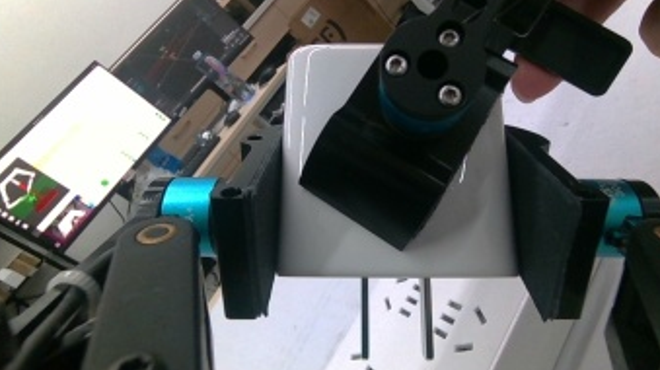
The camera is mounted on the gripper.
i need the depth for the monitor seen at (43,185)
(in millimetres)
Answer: 1435 mm
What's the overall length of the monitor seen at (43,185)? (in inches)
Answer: 23.7 in
